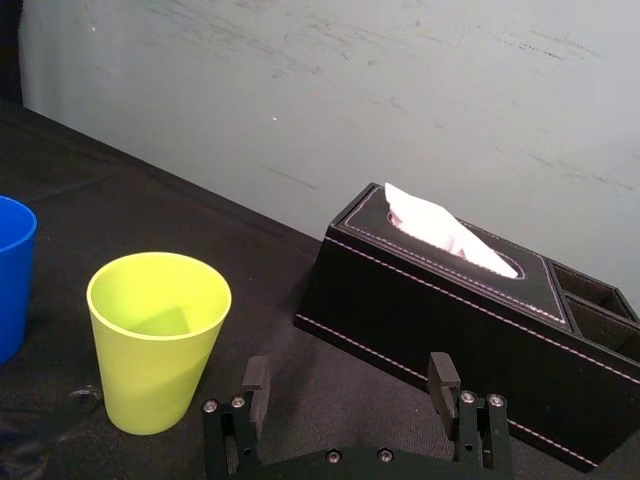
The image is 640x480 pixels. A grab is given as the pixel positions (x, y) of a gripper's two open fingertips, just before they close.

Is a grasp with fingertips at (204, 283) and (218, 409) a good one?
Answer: Yes

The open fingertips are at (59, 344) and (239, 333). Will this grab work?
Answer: Yes

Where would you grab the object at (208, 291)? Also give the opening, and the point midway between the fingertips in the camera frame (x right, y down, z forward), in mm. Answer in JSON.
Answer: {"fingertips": [[60, 332], [240, 339]], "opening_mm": 86, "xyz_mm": [-85, 46, 200]}

